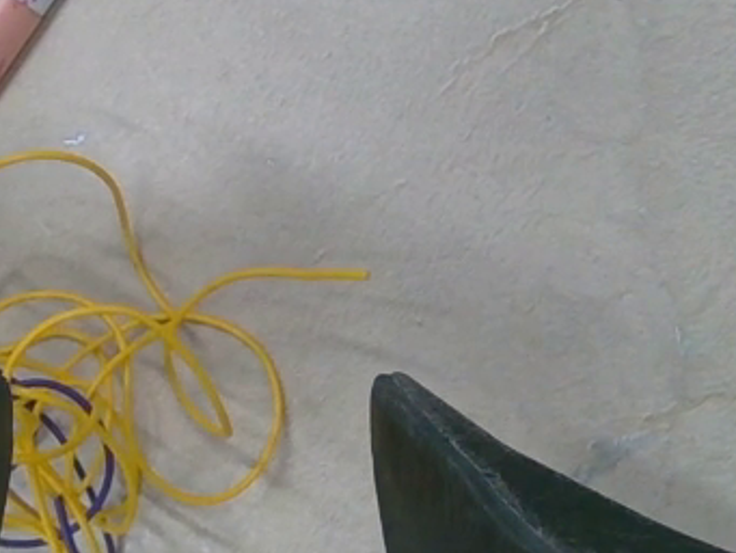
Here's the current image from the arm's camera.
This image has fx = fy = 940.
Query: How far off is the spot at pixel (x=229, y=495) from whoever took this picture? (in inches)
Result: 8.9
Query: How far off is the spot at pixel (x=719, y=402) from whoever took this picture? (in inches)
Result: 8.1
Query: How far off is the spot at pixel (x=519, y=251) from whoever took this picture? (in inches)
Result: 8.5
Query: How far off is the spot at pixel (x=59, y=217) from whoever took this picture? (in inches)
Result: 9.6
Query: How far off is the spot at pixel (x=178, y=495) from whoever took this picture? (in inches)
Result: 9.0
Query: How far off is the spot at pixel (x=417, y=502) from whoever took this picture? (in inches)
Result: 4.8
